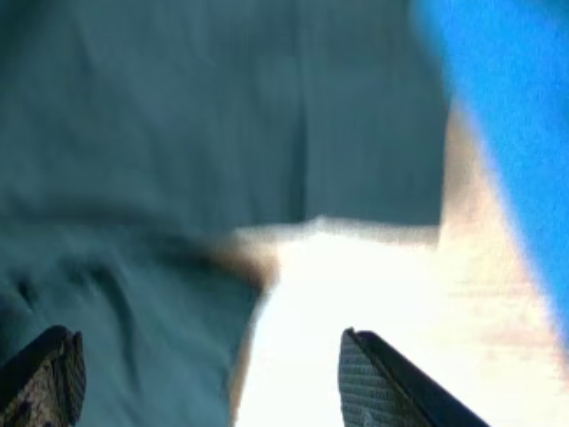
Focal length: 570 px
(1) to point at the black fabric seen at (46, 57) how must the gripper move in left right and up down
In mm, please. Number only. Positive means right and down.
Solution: -75, -1
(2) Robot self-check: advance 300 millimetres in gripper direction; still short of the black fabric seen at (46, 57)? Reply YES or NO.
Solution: NO
